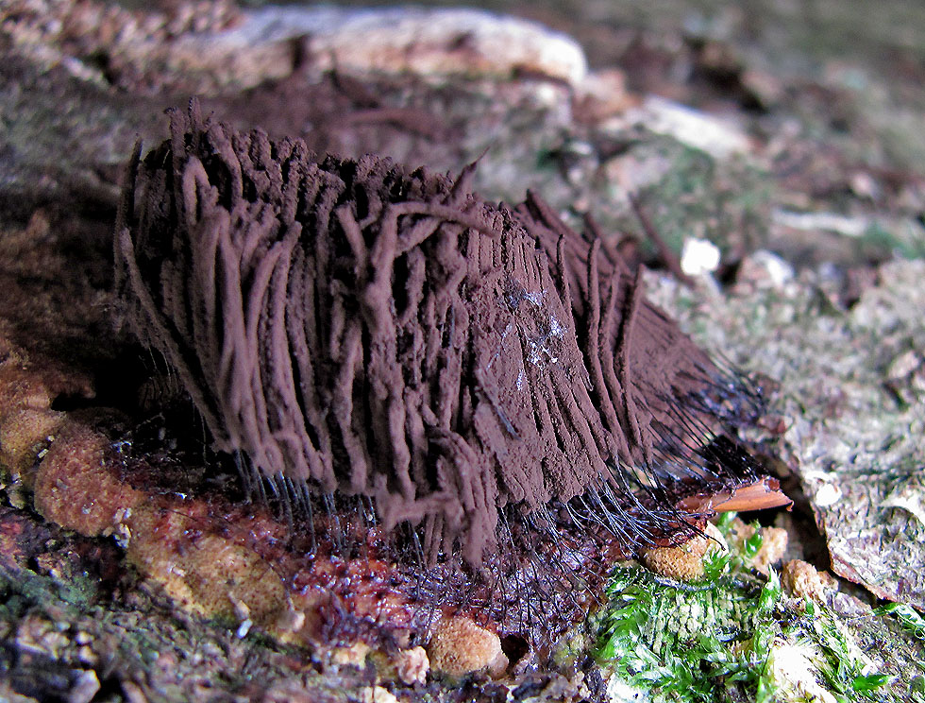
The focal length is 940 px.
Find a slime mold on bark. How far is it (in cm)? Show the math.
Position in the image: (427, 358)
Edge pixels: (125, 207), (781, 505)
Size in pixels = √((781 - 125)² + (505 - 207)²) = 721 px
Physical size ≈ 3.7 cm
Depth = focal length · physical size / size in pixels = 940 · 3.7 / 721 = 4.8 cm
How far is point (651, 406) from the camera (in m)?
0.055
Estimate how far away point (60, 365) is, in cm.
5.6
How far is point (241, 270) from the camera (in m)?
0.046
